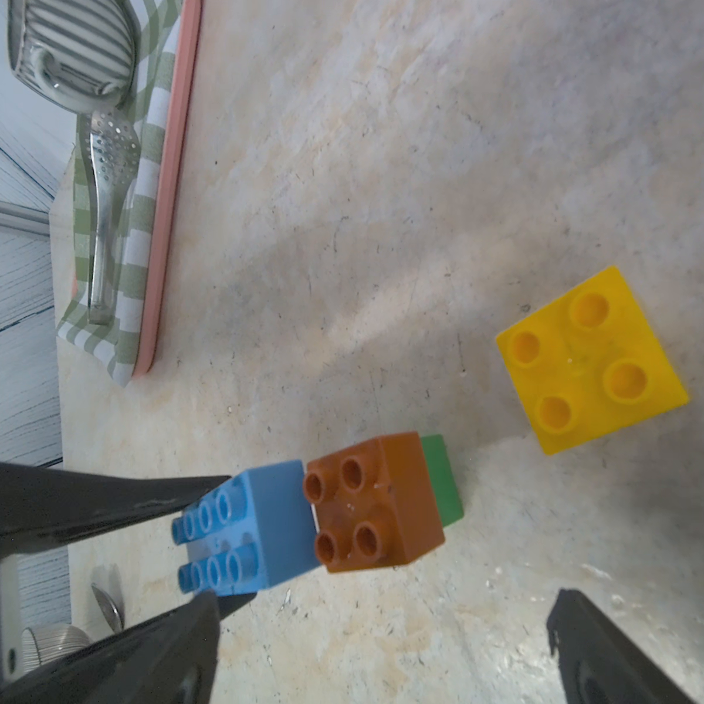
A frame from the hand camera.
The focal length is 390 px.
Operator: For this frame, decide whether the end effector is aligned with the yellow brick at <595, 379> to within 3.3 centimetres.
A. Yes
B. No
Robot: B
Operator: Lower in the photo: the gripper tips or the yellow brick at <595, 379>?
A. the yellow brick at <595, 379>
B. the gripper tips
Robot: B
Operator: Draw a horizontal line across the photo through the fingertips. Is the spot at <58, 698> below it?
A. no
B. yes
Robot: B
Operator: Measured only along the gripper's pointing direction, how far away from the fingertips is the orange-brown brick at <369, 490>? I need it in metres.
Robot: 0.017 metres
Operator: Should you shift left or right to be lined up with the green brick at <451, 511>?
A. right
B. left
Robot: A
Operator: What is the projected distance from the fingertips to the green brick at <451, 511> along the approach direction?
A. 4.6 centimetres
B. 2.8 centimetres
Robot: A
